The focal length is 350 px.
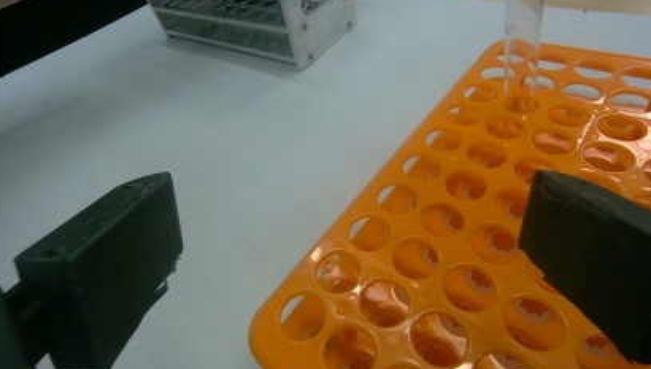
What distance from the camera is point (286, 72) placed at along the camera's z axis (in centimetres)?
34.7

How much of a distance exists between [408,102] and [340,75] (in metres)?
0.079

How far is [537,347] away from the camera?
113 millimetres

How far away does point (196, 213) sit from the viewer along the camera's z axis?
0.796 feet

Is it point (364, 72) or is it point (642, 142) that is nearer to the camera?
point (642, 142)

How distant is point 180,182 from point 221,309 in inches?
4.66

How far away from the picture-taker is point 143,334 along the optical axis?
19.0 cm

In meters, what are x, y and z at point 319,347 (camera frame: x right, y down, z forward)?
(-0.002, 0.058, 0.122)

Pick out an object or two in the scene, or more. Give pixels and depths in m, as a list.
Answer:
- metal rack [254, 23]: 0.337 m
- orange rack [480, 234]: 0.141 m

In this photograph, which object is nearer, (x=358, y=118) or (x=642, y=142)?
(x=642, y=142)

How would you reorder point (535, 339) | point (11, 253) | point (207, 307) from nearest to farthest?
point (535, 339), point (207, 307), point (11, 253)

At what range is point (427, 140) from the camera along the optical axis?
0.597 ft

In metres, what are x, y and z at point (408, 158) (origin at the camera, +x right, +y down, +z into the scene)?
(0.042, -0.013, 0.175)

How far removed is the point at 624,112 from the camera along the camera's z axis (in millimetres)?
169

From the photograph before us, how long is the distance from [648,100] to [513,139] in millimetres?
72

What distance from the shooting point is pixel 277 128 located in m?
0.290

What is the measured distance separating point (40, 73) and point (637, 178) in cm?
61.6

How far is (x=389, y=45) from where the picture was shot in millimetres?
346
